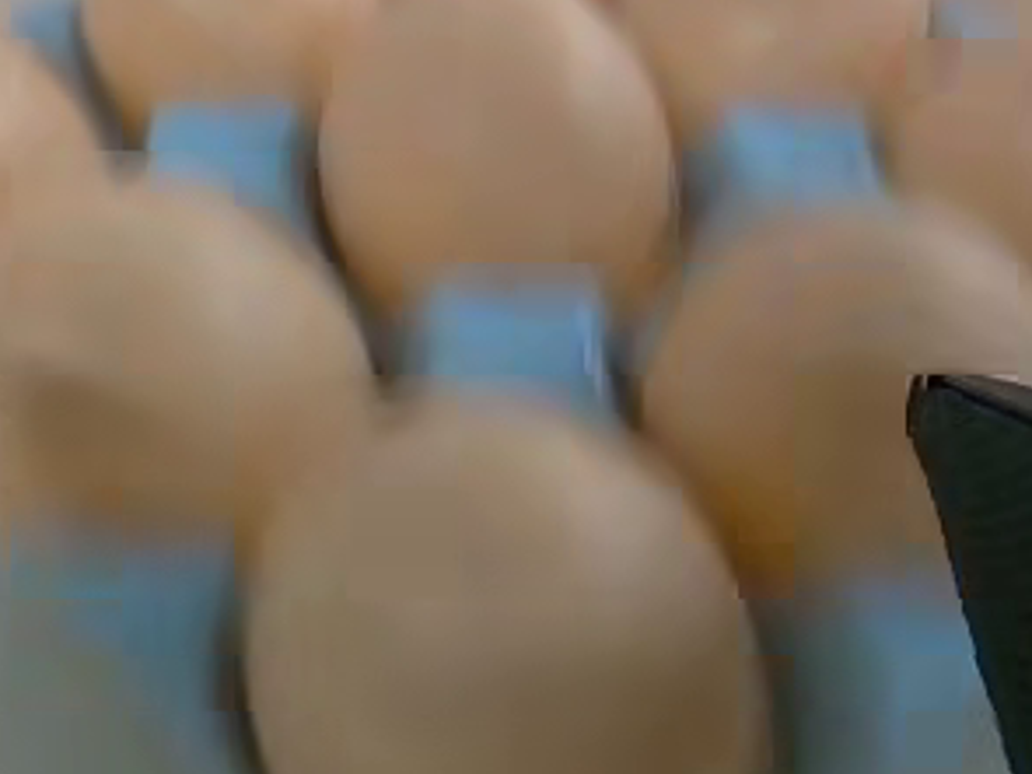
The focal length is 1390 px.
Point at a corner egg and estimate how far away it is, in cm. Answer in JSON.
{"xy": [509, 667], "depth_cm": 9.2}
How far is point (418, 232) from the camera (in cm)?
14.1
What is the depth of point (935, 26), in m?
0.17
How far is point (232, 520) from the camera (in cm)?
11.6
